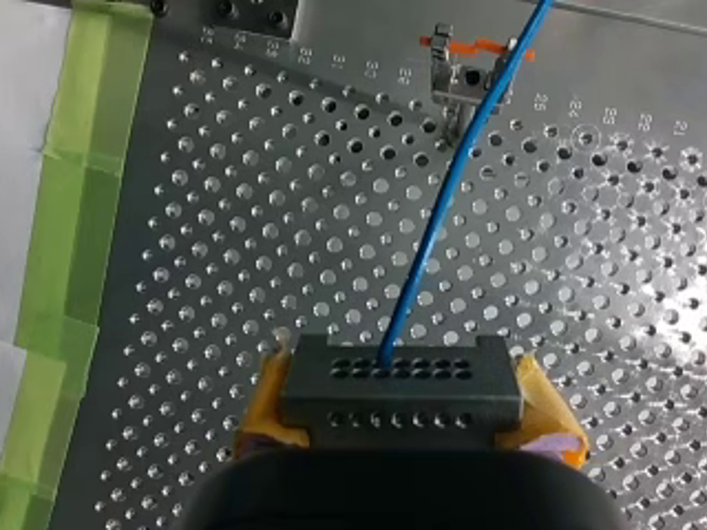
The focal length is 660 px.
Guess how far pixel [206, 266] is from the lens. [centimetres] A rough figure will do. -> 41
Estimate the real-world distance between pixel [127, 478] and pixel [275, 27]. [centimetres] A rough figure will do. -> 29
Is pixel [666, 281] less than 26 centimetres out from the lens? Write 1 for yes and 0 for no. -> 0
